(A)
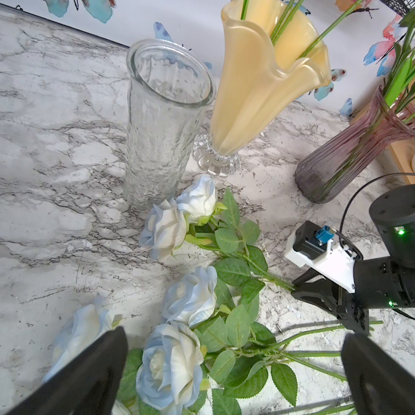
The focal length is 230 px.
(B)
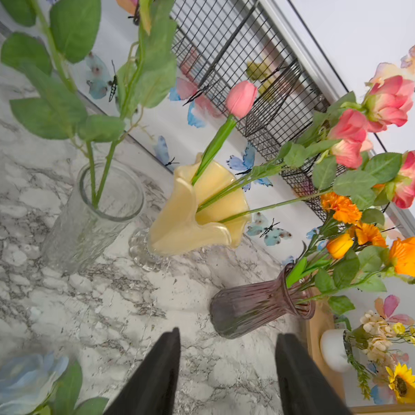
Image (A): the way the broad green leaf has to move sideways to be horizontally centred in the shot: left.
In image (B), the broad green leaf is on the left.
